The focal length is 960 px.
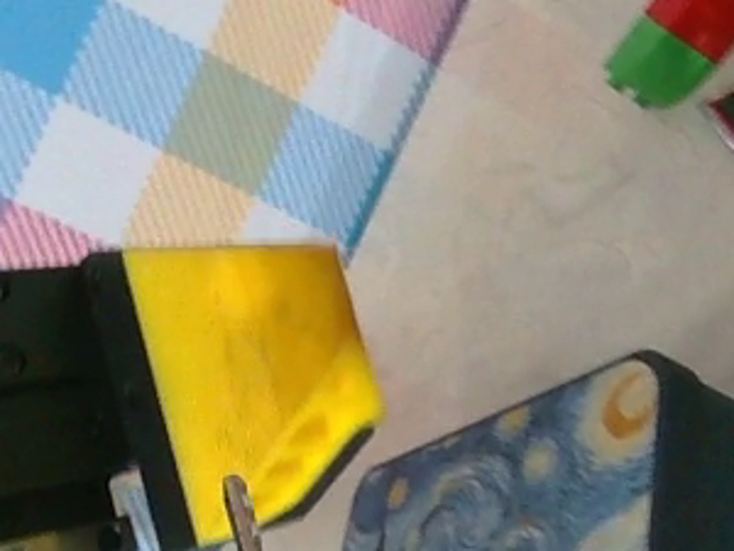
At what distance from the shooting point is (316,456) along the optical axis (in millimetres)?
161

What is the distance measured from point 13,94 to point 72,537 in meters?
0.63

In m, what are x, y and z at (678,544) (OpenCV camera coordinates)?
(0.080, 0.069, 0.243)

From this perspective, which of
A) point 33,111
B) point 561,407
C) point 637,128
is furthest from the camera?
point 33,111

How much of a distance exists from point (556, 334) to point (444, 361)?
0.10m

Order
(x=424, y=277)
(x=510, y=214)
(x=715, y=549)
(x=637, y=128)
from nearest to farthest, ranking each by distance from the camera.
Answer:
(x=715, y=549) → (x=637, y=128) → (x=510, y=214) → (x=424, y=277)

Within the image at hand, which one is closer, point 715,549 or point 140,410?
point 140,410

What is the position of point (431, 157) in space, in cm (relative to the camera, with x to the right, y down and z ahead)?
(4.6, -8.3, 71.0)

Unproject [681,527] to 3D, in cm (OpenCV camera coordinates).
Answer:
(8.1, 6.5, 24.6)

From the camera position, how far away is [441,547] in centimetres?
32.1

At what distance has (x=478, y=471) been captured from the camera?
324 mm

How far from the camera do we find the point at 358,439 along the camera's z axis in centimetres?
16.3

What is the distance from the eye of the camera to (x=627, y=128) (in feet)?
1.61

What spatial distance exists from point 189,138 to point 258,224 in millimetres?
89

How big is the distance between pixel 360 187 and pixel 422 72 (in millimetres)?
114

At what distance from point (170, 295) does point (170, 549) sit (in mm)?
49

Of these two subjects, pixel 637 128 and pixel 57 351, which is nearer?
pixel 57 351

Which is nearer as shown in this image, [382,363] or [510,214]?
[510,214]

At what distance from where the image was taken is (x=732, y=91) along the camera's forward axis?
1.370 feet

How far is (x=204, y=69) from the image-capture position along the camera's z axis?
2.616 feet

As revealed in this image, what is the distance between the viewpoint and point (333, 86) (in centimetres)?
83.7

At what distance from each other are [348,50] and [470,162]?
244 millimetres

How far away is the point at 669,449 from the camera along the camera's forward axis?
0.26 m
